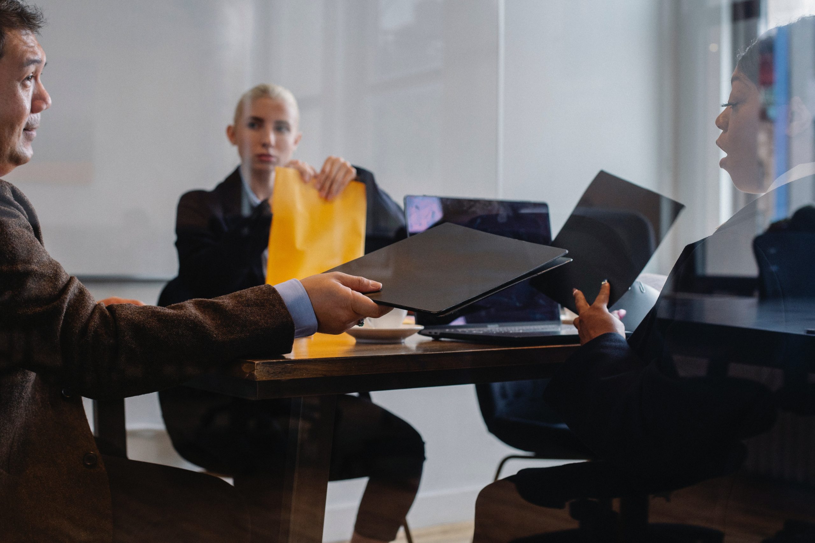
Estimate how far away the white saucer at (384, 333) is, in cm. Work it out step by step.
Endpoints: (345, 332), (421, 329)
Real size ≈ 15.0 cm
Size in the image = √((421 - 345)² + (332 - 329)²) = 76 px
Focal length ≈ 1630 px
Depth = focal length · real size / size in the image = 1630 · 15.0 / 76 = 321.7 cm
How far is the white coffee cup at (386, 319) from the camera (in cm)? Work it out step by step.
Endpoints: (365, 318), (404, 318)
Real size ≈ 7.9 cm
Size in the image = 404 - 365 = 39 px
Depth = focal length · real size / size in the image = 1630 · 7.9 / 39 = 330.2 cm
